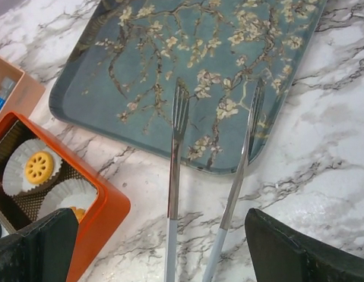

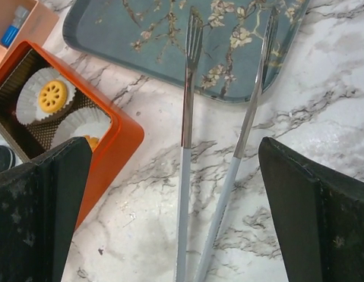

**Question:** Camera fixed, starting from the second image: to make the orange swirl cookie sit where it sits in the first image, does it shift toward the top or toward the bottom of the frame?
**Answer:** Toward the bottom

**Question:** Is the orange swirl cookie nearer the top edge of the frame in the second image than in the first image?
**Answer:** Yes

